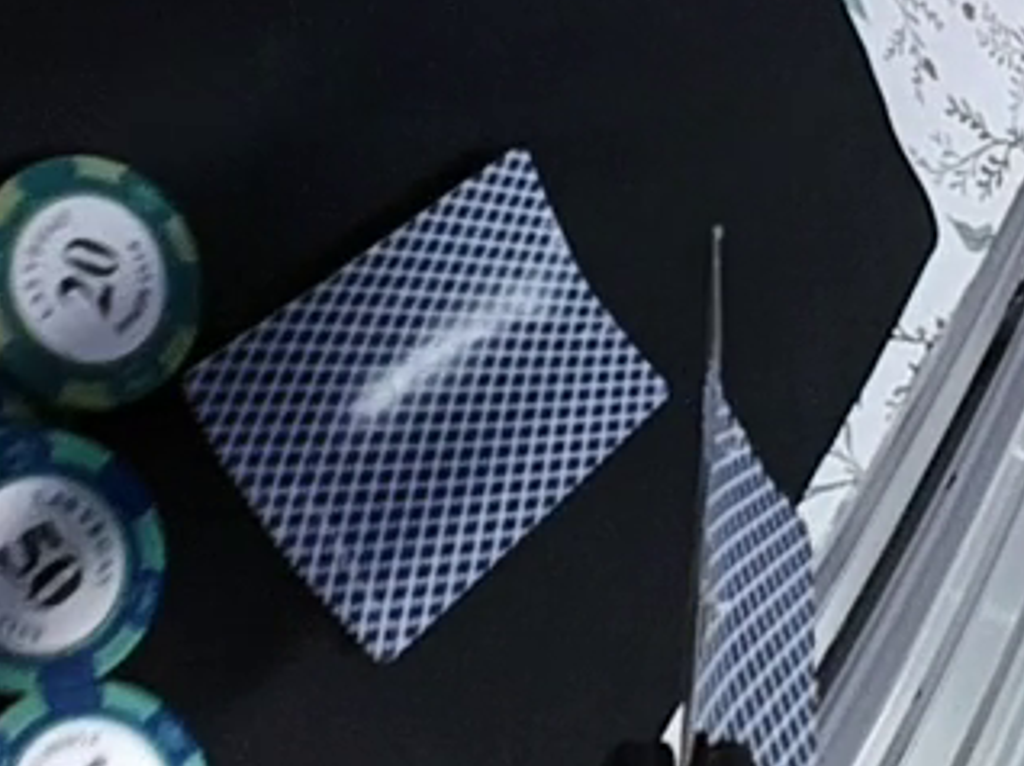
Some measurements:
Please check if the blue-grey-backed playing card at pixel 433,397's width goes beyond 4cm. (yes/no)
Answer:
yes
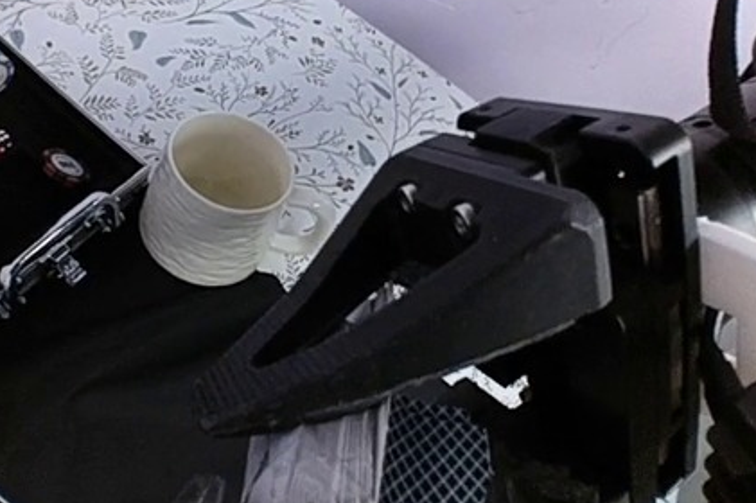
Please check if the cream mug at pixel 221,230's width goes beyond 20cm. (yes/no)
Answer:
no
